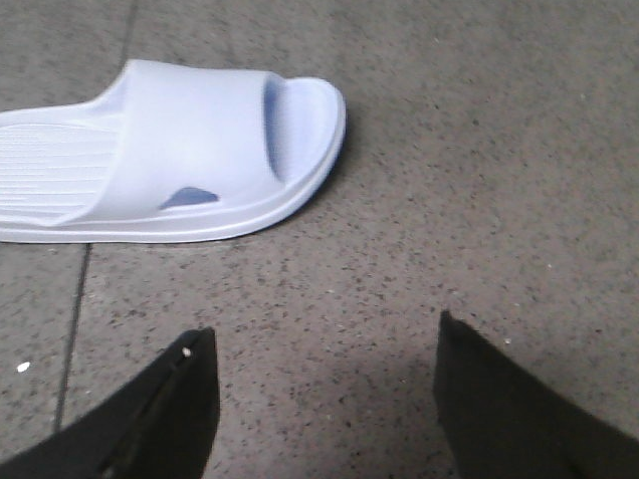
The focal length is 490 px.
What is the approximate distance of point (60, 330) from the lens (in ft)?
0.863

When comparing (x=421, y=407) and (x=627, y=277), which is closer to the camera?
(x=421, y=407)

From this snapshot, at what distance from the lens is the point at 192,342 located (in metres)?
0.103

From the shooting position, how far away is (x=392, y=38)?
359mm

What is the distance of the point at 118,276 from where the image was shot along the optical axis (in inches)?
10.91

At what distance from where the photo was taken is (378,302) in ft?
0.860

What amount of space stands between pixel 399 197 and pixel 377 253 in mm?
40

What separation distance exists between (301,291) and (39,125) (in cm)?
19.0

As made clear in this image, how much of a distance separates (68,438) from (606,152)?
32.0cm

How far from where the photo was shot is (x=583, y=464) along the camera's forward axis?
63 mm

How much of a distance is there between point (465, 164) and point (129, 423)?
0.265 metres

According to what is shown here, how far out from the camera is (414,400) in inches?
9.37

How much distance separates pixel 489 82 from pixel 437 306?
16.7 cm

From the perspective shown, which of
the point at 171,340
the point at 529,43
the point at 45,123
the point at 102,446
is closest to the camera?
the point at 102,446

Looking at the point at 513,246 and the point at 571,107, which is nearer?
the point at 513,246

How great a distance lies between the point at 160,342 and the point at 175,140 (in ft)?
0.347

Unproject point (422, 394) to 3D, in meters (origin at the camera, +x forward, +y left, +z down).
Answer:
(0.239, -0.049, 0.074)

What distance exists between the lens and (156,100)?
0.262 m

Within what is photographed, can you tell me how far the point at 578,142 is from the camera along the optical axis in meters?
0.306

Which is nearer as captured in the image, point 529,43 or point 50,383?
point 50,383

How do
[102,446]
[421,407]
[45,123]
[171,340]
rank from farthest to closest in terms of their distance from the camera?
[45,123] → [171,340] → [421,407] → [102,446]

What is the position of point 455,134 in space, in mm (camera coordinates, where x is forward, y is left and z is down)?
(313, -86, -67)

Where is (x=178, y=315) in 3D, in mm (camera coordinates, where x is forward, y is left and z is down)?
(264, 75, 41)
